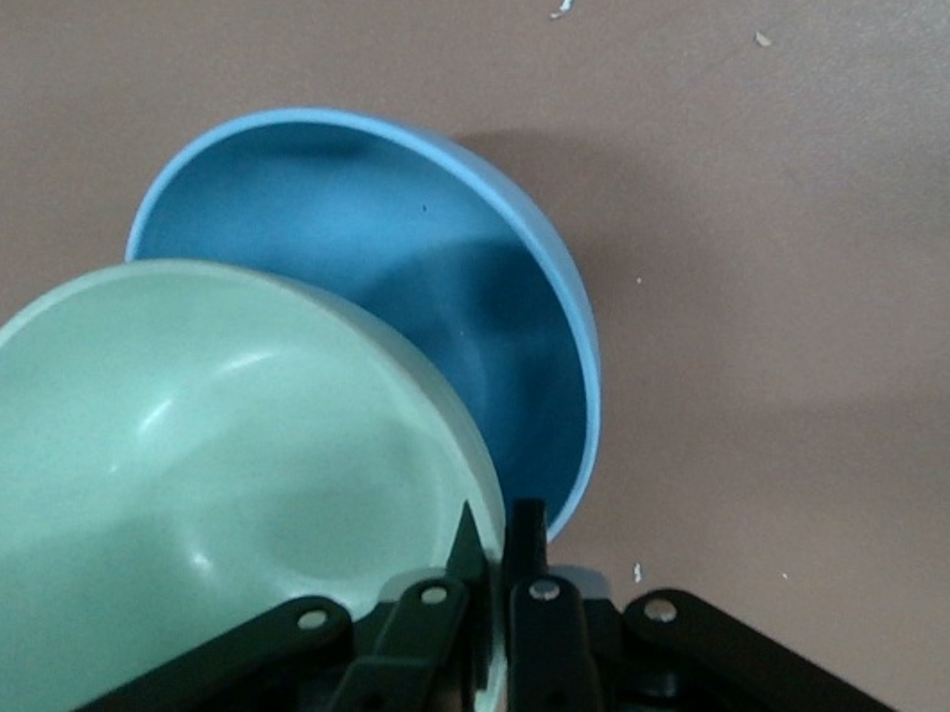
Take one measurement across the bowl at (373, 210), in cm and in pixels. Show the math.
Actual size: about 12.1 cm
Edge pixels: (199, 139), (599, 402)
Size in the image = sqrt((599 - 199)^2 + (402 - 139)^2) = 479 px
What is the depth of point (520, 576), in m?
0.125
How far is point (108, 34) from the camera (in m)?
0.234
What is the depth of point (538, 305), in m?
0.219
